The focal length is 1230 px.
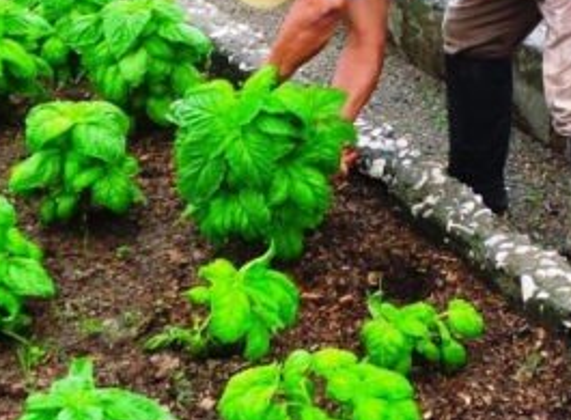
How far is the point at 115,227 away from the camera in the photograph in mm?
3665

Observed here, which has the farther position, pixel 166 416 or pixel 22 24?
pixel 22 24

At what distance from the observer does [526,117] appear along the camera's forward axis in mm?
4606

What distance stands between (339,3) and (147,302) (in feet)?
3.14

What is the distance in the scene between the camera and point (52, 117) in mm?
3458

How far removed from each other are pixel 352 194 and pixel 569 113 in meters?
0.69

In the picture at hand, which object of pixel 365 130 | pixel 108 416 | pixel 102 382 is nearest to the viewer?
pixel 108 416

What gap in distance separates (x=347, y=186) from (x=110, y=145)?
0.71m

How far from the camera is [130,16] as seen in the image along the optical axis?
3783mm

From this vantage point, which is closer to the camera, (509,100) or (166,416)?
(166,416)

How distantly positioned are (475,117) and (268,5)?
876mm

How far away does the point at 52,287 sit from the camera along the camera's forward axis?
323 centimetres

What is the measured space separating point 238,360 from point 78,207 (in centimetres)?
82

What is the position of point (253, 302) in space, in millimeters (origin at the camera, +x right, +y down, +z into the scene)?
(-71, 210, 2870)

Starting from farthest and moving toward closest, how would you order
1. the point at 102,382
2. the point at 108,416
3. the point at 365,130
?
the point at 365,130, the point at 102,382, the point at 108,416

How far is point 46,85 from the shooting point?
14.6ft

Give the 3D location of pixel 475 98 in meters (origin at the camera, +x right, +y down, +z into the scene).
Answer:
(0.60, -0.35, 3.86)

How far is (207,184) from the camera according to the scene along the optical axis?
10.3ft

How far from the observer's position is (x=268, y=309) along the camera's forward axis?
9.45 feet

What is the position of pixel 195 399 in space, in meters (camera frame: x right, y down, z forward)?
(-0.21, 0.44, 2.99)

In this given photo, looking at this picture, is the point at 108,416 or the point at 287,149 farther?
the point at 287,149

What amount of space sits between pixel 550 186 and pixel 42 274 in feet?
6.39

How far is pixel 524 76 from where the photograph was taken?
452 cm
